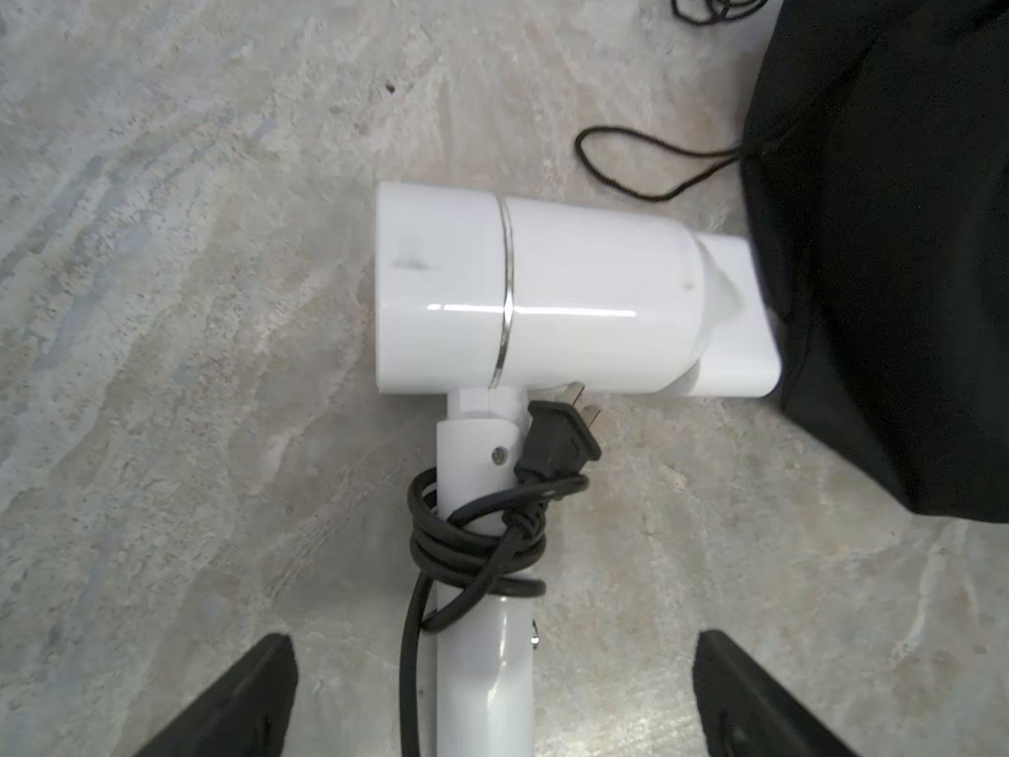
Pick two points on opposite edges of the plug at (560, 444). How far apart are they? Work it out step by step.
Real size ~ 2.6 cm
Opposite edges: (524, 441), (600, 448)
Size in the image = sqrt((600 - 524)**2 + (448 - 441)**2) = 76 px
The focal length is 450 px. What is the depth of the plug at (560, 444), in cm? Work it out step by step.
Depth = focal length * real size / size in the image = 450 * 2.6 / 76 = 15.4 cm
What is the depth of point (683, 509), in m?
0.20
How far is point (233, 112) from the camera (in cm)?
19.3
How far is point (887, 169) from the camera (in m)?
0.18
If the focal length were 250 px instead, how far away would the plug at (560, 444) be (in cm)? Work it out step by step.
Depth = focal length * real size / size in the image = 250 * 2.6 / 76 = 8.6 cm
